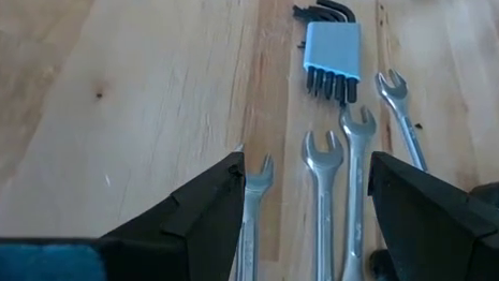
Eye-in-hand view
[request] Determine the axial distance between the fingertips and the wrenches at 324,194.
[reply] approx. 87 mm
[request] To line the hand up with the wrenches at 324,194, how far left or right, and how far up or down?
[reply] 16 mm to the right, 68 mm down
